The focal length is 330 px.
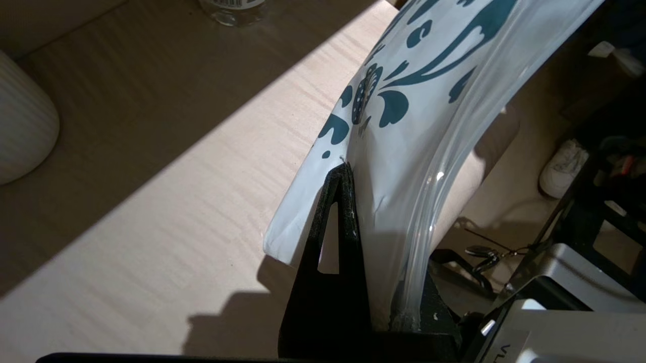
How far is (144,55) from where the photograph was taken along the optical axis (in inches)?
11.18

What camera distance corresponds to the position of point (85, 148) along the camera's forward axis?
0.816 feet

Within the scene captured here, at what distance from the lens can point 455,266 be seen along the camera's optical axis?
0.861 m

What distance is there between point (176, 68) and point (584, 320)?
41.8cm

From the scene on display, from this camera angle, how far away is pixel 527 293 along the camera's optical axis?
1.287 feet

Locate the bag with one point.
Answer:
[419,101]

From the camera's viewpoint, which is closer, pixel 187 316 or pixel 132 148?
pixel 187 316

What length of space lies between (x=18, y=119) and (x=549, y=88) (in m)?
1.636

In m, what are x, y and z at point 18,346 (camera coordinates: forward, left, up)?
(0.199, 0.184, -0.097)

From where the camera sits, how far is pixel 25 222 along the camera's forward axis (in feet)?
0.736

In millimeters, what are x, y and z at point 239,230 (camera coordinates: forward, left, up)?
(249, 63, -33)

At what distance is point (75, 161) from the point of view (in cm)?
24.4

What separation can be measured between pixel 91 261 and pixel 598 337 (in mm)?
387

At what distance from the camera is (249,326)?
22.8 centimetres

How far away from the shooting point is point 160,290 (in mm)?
225

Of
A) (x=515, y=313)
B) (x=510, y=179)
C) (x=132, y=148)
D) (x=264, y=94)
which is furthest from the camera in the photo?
(x=510, y=179)

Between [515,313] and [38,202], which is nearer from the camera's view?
[38,202]

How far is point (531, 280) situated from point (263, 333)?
0.334 m
